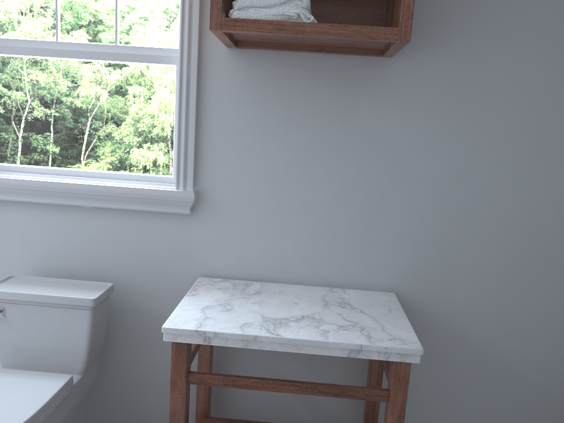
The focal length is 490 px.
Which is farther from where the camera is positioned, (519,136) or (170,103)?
(170,103)

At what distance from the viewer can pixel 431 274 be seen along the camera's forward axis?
2.04m

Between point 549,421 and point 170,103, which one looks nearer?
point 549,421

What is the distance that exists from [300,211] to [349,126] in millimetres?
397

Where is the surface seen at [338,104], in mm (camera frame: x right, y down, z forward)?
(225, -427, 1945)

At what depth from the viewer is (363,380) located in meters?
2.13

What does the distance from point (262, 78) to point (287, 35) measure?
1.22 feet

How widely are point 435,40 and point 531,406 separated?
1595 mm

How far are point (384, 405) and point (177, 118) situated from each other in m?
1.53

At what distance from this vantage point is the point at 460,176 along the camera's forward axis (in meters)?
1.96

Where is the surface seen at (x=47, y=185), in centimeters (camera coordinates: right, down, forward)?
(-97, -11, 201)

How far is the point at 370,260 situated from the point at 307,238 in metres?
0.28

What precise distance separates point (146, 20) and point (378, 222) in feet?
44.9

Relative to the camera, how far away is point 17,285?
6.43 ft

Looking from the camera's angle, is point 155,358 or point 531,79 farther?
point 155,358

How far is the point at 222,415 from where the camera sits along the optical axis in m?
2.20

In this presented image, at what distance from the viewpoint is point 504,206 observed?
1973 mm

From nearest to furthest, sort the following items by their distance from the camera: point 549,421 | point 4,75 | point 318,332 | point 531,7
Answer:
point 318,332, point 531,7, point 549,421, point 4,75

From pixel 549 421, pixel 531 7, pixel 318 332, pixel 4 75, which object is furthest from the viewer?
pixel 4 75

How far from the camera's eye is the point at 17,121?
12878mm

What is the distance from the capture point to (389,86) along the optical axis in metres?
1.92

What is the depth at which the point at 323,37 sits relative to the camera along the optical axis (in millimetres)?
1586

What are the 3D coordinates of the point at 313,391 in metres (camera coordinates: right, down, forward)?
(0.10, 0.59, 1.60)
